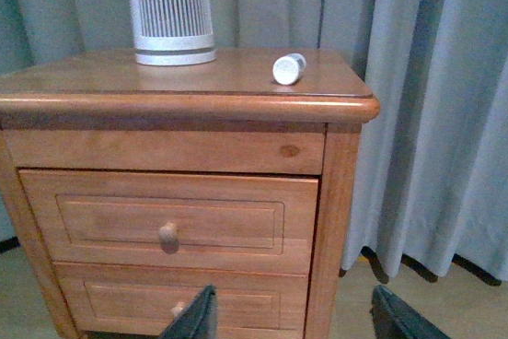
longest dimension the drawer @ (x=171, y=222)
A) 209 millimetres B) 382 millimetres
B) 382 millimetres
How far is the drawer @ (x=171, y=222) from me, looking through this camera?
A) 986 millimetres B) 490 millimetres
B) 490 millimetres
